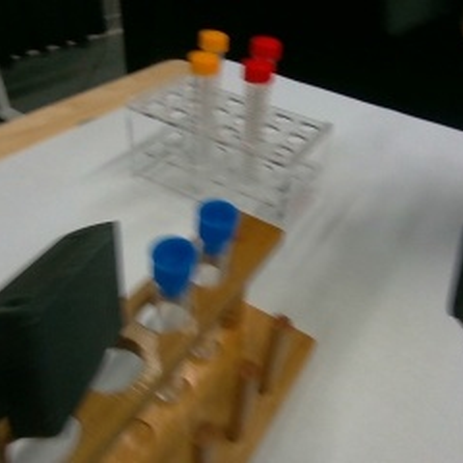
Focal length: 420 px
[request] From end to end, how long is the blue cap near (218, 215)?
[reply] I make the blue cap near (218, 215) about 0.9 inches.
